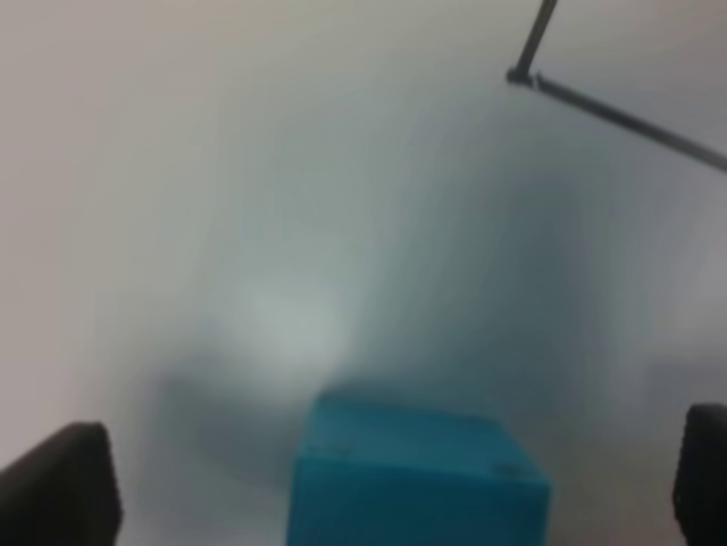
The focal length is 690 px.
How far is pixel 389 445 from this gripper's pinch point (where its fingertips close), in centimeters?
0.7

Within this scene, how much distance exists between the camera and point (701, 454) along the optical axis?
111 mm

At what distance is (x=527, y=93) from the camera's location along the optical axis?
139mm

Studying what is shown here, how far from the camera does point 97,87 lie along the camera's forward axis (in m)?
0.143

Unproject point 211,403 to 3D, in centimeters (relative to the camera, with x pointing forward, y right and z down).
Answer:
(14.7, -3.3, 2.7)

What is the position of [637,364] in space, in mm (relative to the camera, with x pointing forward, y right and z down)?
(143, 56, 19)

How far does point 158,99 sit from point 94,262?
0.036 meters

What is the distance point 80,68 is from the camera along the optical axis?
14.3 cm

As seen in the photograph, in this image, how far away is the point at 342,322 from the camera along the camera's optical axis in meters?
0.145

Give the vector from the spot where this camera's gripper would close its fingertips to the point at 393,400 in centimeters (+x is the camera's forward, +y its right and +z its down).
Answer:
(2.6, 0.3, -0.3)

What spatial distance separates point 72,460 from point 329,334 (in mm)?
57

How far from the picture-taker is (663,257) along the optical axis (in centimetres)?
14.0

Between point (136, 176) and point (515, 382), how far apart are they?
0.294 feet

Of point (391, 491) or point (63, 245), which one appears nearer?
point (391, 491)

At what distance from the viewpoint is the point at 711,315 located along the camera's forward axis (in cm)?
14.1

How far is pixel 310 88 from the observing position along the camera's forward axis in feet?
0.461

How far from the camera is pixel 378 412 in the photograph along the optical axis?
0.148m

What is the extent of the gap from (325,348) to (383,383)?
14 millimetres

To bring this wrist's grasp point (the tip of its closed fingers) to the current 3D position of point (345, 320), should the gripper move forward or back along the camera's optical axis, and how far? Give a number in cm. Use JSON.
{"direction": "forward", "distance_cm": 2.5}

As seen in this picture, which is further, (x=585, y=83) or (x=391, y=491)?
(x=585, y=83)

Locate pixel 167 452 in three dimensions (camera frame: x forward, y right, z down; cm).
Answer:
(14.8, -4.2, 3.8)

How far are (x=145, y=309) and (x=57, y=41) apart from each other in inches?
2.26

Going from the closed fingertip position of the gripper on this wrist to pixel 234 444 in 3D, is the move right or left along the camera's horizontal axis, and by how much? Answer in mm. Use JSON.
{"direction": "left", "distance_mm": 30}

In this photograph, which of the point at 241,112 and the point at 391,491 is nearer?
the point at 391,491

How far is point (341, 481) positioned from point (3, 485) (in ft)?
0.167
